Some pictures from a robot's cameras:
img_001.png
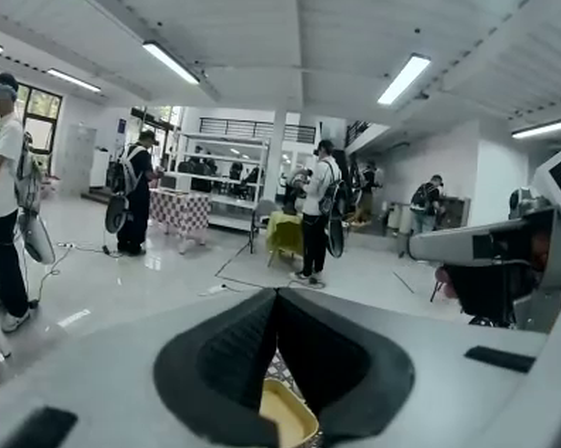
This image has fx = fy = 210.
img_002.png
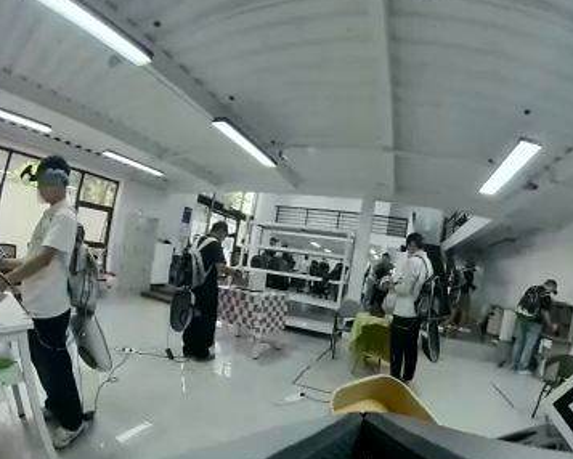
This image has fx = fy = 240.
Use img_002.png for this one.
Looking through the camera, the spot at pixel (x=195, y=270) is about 8.2ft away.
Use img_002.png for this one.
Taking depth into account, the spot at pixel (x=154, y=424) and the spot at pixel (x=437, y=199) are 15.8ft apart.
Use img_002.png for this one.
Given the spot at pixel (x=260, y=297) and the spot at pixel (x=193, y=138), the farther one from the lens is the spot at pixel (x=193, y=138).
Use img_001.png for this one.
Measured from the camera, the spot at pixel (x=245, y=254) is 10.3ft away.
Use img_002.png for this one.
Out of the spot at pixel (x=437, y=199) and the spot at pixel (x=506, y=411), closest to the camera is the spot at pixel (x=506, y=411).
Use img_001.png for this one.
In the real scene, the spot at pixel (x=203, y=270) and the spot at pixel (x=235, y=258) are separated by 1.9ft, point to point.
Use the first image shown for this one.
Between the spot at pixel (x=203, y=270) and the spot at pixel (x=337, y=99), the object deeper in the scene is the spot at pixel (x=337, y=99).
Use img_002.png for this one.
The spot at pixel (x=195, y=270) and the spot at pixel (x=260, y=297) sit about 2.5ft from each other.
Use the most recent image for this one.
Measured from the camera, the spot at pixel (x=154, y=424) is 4.3ft away.
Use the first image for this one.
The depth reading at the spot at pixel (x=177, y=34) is 6.3ft.
